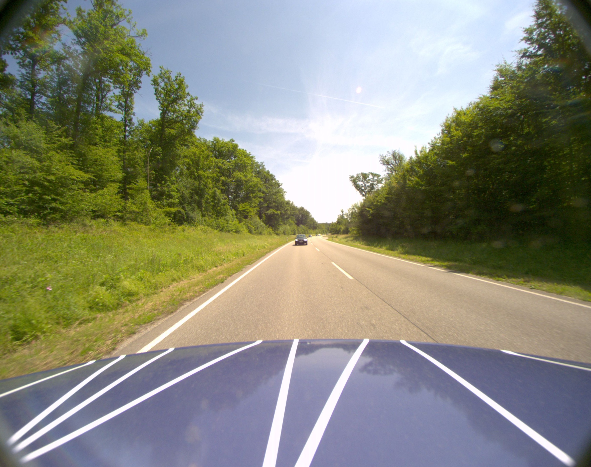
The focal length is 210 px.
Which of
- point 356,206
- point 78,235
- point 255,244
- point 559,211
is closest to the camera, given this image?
point 78,235

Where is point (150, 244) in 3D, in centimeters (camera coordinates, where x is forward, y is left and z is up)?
(1228, 867, -51)

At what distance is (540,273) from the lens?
735 cm

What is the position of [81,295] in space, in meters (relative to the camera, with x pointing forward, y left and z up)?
(5.60, 5.82, -1.60)

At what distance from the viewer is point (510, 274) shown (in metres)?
8.02

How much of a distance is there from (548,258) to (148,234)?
21309 mm

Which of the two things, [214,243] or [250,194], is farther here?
[250,194]

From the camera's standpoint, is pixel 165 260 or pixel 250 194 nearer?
pixel 165 260

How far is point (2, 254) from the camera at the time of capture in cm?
604

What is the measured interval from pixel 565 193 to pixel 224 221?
3004 cm

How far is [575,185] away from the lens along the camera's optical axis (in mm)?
9451

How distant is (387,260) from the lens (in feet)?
40.7

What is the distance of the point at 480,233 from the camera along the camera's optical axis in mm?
13866

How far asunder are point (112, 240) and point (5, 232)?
131 inches

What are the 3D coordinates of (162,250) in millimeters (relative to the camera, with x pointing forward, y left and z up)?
(11572, 7500, -802)

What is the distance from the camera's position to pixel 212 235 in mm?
23746

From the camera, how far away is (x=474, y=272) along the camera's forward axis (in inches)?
323

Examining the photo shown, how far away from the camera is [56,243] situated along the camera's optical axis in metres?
7.80

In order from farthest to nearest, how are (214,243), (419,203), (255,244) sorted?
(255,244)
(419,203)
(214,243)

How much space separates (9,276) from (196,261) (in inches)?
209

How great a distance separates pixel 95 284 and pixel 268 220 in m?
68.1

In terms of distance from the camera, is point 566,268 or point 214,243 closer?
point 566,268

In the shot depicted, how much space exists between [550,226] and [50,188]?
2570 centimetres
